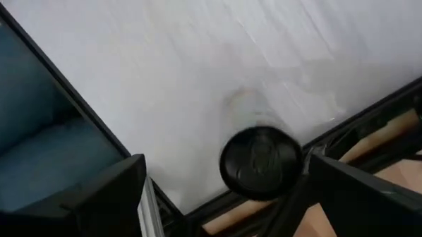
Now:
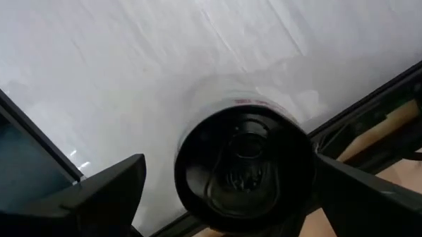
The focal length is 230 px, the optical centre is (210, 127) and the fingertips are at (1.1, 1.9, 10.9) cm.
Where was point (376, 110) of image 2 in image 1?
[378, 117]
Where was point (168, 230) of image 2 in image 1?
[202, 209]
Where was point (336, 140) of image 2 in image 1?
[344, 141]
